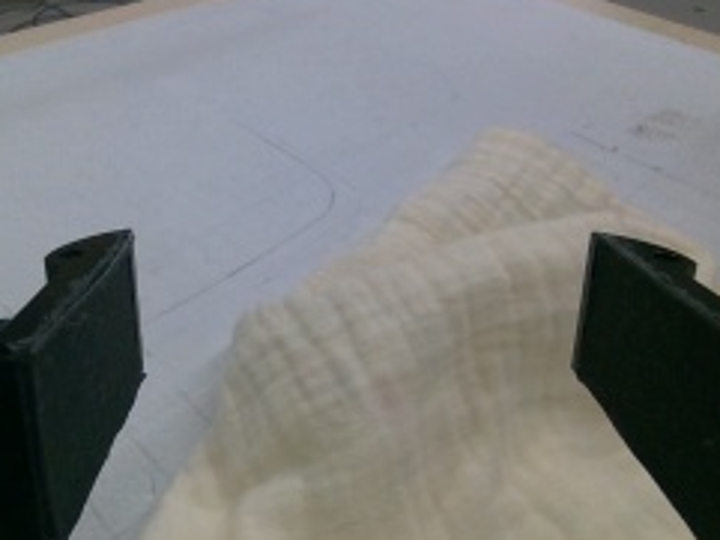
<question>Estimate how far from the lens the spot at pixel (524, 362) is. Answer in inches. Roughly is fine.</question>
<answer>about 7 inches</answer>
<question>depth from camera for the spot at pixel (82, 386)
Answer in inches. Roughly is fine.</question>
<answer>about 3 inches</answer>
<question>How far from the camera would you say the spot at pixel (607, 272) is (inches)? Roughly is fine.</question>
<answer>about 4 inches</answer>
